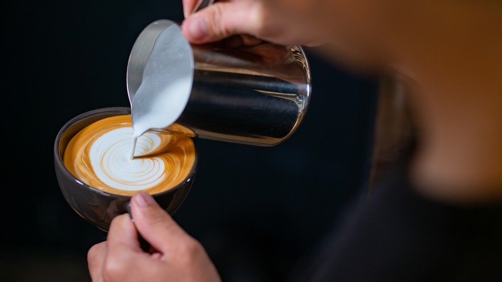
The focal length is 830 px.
When you look at this picture and think about how far things are from the camera, which would you say is nearer, the ceramic coffee cup seen at x=96, y=197 or the spot at pixel x=46, y=44? Answer: The ceramic coffee cup seen at x=96, y=197 is closest.
When you look at this picture and think about how far things are from the camera, which would you say is nearer, the spot at pixel x=226, y=16 or the spot at pixel x=495, y=2? Answer: The spot at pixel x=495, y=2 is closest.
Checking: how far is the stainless steel milk pitcher from my camera right now? I need it in inches. Answer: 20.3 in from the camera.
How far are the stainless steel milk pitcher seen at x=234, y=87 and the spot at pixel x=495, y=2 from each other? I need it in inches. Answer: Roughly 6.7 in.
What's the camera depth reading for the spot at pixel x=423, y=150? I need it in inches. Answer: The spot at pixel x=423, y=150 sits about 17.9 in away.
